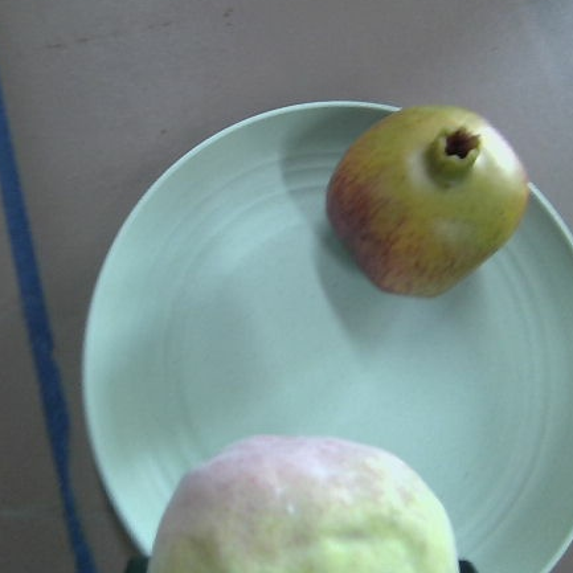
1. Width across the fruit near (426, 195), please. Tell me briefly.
74 mm or so.
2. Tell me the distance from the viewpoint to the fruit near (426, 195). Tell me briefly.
About 227 mm from the camera.
